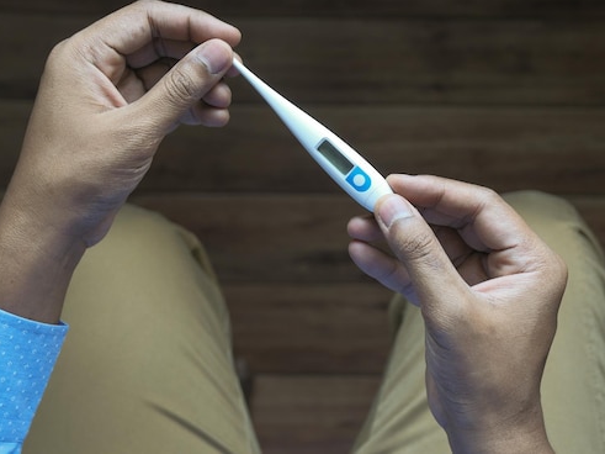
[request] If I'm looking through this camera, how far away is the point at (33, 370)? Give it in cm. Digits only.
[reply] 73
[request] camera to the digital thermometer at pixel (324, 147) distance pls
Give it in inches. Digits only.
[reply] 30
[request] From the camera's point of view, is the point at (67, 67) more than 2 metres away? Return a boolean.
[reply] False
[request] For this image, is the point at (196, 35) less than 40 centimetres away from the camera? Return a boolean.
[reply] False
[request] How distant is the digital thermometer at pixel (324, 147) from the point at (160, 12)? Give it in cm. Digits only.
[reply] 12
